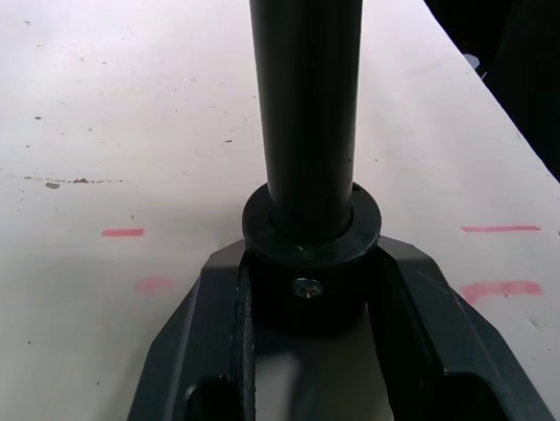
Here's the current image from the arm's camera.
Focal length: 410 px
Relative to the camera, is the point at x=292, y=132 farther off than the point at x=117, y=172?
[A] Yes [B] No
[B]
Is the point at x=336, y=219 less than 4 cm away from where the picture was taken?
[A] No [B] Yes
[A]
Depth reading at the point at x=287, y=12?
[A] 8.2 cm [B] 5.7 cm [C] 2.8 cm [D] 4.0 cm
[B]
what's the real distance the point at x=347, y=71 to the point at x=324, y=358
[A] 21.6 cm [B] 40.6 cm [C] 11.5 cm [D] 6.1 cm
[D]
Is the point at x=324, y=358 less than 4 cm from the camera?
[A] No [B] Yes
[A]
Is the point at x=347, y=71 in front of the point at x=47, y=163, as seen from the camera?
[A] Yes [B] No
[A]
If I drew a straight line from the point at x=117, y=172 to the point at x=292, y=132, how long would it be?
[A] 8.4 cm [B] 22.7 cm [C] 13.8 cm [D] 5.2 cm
[A]
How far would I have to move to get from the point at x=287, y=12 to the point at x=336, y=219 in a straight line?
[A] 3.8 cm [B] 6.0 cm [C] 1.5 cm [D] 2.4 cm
[A]
